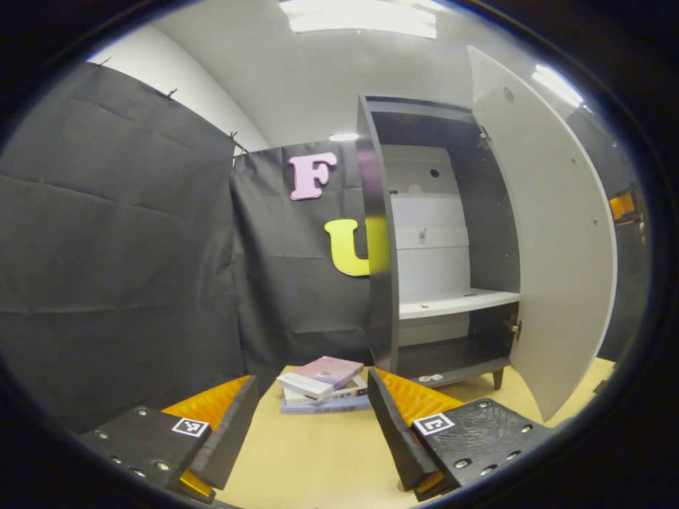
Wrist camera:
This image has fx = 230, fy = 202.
Input: What is the distance between the camera and the spot at pixel (302, 410)?
(A) 29.0 cm
(B) 17.2 cm
(C) 48.7 cm
(D) 10.3 cm
Output: (C)
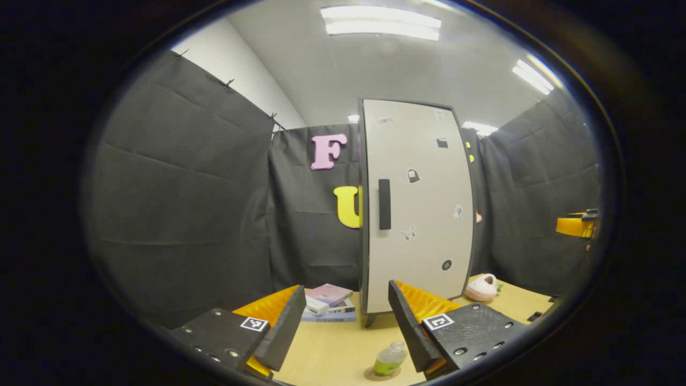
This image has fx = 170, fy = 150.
Input: What is the distance between the camera and the cabinet door at (418, 203)?
(A) 24.1 cm
(B) 6.2 cm
(C) 12.2 cm
(D) 47.4 cm
Output: (D)
